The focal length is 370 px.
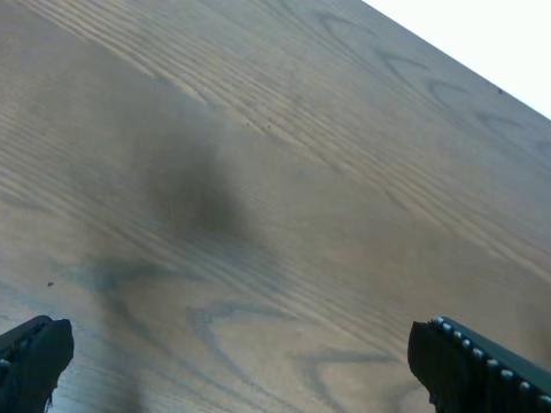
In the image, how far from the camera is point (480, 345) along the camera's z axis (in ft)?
0.27

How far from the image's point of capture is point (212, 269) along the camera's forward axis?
343 mm

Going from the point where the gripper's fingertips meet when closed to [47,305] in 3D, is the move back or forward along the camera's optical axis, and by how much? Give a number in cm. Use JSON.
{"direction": "forward", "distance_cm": 18.0}

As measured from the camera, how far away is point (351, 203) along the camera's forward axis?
44.4 centimetres

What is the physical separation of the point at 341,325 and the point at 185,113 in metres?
0.27

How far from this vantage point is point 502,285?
49.8cm

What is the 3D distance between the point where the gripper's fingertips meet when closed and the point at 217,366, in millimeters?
244

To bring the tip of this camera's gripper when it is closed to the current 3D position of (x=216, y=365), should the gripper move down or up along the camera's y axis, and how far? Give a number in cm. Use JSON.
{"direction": "down", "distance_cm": 10.1}

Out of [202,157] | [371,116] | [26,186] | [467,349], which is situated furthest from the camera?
[371,116]

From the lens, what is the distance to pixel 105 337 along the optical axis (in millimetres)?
284

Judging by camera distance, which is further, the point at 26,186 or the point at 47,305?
the point at 26,186

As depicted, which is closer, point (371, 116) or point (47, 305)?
point (47, 305)

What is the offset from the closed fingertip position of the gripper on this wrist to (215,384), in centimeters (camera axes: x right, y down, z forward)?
(-4.2, 11.5, 21.2)

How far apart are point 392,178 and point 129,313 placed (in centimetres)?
35.1

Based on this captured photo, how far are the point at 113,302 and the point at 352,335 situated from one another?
23.1 cm

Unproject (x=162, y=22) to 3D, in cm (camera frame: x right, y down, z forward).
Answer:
(-13.3, -21.7, 42.7)

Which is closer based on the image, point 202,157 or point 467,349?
point 467,349

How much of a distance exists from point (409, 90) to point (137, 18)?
39.5 centimetres

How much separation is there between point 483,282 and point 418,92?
28.9 centimetres

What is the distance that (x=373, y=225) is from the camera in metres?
0.45

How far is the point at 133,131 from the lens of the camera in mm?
359

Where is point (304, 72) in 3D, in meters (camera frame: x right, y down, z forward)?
(0.037, -0.176, 0.495)

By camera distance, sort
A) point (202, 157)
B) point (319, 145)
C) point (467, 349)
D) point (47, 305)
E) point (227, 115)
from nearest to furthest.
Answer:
point (467, 349)
point (47, 305)
point (202, 157)
point (227, 115)
point (319, 145)

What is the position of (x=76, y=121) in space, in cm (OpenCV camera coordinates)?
(-18.9, -8.1, 33.8)

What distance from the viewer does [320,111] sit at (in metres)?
0.48

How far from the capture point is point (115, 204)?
326 millimetres

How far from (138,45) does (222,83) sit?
0.10 metres
